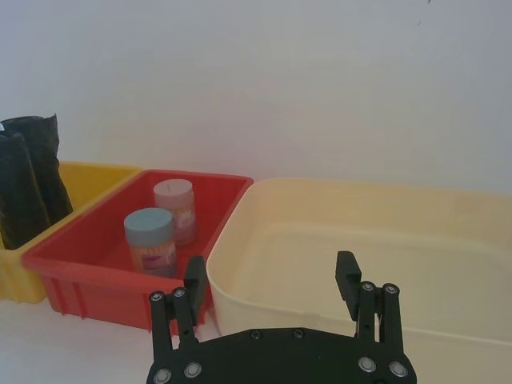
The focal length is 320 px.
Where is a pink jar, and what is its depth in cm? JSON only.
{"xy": [174, 192], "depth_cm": 38.9}
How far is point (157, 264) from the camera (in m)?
0.319
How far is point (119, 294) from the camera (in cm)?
27.7
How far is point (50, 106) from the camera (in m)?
0.591
